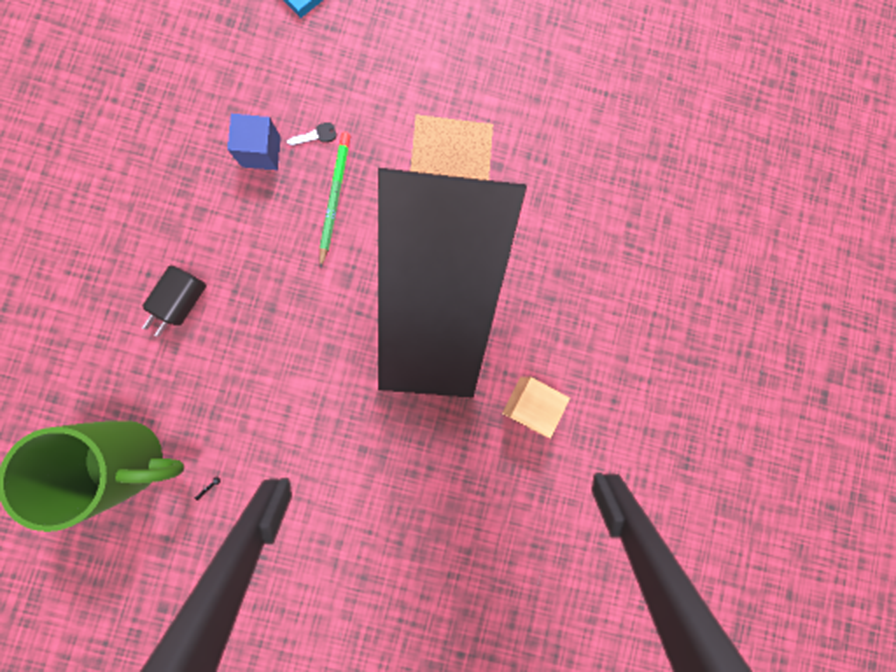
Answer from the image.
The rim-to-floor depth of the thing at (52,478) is 78 millimetres.
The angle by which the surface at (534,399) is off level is 0 deg.
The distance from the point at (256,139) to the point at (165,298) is 163 millimetres.
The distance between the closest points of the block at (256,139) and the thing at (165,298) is 113 millimetres.
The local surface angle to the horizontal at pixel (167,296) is 1 deg.
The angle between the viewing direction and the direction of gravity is 7 deg.
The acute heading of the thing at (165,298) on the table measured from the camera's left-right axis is 60 deg.
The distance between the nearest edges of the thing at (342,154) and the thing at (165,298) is 104 millimetres.
